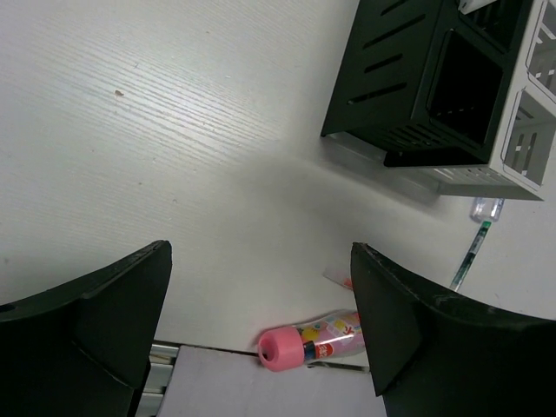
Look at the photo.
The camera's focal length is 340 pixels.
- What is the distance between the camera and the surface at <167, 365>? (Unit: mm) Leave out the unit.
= 331
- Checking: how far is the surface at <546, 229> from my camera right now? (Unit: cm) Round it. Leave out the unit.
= 60
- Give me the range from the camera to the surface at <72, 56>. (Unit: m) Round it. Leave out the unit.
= 0.28
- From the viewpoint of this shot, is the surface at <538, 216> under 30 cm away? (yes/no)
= No.
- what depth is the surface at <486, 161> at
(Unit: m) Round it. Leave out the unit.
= 0.31
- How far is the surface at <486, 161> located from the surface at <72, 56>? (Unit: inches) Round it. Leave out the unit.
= 15
